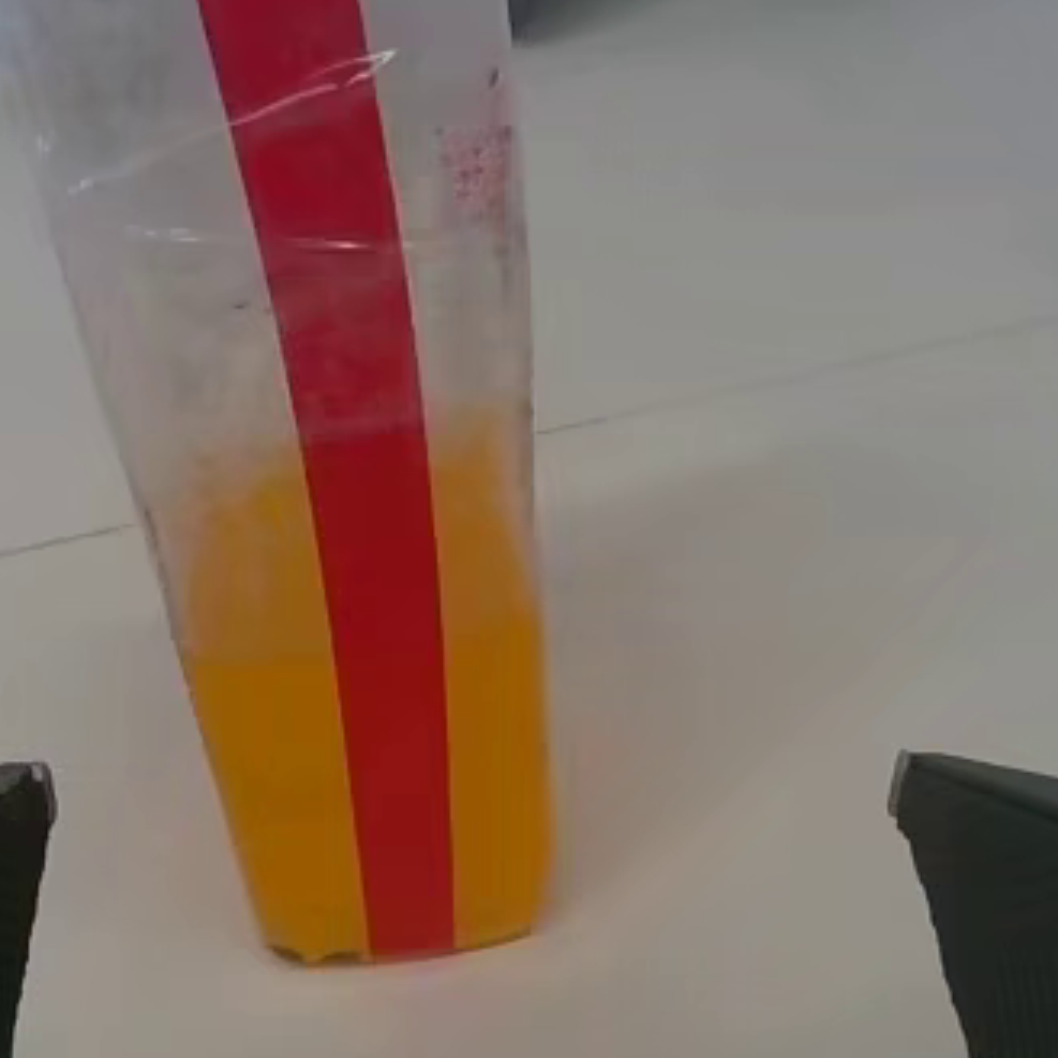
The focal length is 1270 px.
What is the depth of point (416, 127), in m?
0.11
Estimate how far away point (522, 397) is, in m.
0.13
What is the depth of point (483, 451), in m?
0.13
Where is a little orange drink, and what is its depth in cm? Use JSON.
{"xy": [271, 120], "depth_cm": 11.2}
